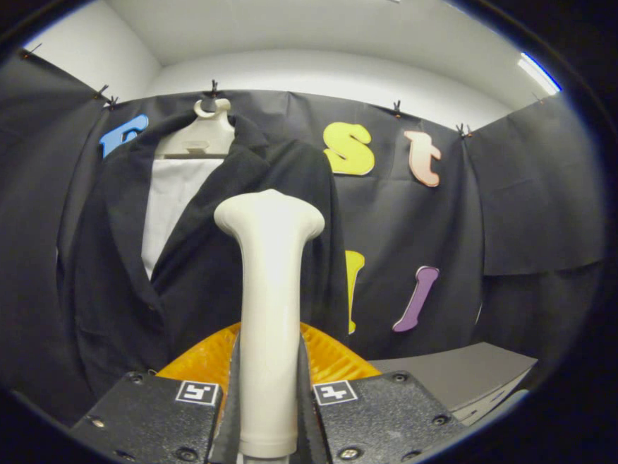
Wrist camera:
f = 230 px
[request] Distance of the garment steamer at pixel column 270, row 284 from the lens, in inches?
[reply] 4.9 inches
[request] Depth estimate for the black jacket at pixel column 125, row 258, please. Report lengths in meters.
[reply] 0.207 meters
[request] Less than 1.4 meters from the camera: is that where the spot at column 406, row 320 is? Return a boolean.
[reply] true
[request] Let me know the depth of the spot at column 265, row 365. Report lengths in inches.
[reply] 3.6 inches
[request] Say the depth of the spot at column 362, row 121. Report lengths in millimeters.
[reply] 795 millimeters
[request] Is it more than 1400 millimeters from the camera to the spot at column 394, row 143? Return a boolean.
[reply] false
